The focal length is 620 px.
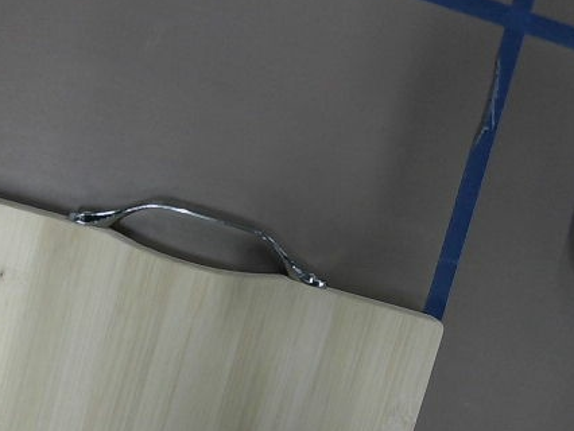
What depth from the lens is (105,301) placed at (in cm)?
27.4

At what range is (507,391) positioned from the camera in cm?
30.4

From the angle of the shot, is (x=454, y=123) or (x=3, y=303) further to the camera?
(x=454, y=123)

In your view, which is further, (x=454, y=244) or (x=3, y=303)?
(x=454, y=244)

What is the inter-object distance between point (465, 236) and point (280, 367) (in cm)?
10.7

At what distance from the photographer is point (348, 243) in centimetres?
29.3

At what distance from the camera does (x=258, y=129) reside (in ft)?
0.94

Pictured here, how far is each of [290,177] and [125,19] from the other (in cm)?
10.0

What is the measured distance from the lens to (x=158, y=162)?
0.28 metres

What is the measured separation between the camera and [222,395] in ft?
0.92

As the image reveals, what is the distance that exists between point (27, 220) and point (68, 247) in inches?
0.80

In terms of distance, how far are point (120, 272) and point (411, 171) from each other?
0.462ft

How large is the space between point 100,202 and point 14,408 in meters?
0.10

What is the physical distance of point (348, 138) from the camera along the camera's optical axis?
0.29 meters

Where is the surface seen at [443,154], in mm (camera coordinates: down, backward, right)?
(-29, -295, 74)

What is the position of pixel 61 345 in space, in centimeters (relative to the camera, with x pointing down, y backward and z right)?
(5.7, -27.3, -9.9)

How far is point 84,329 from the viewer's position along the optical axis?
27.4cm

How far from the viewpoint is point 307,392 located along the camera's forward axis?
28.5 cm

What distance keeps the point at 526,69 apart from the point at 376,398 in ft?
0.56

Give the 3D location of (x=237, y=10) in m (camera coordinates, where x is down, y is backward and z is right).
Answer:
(-0.092, -0.283, -0.022)
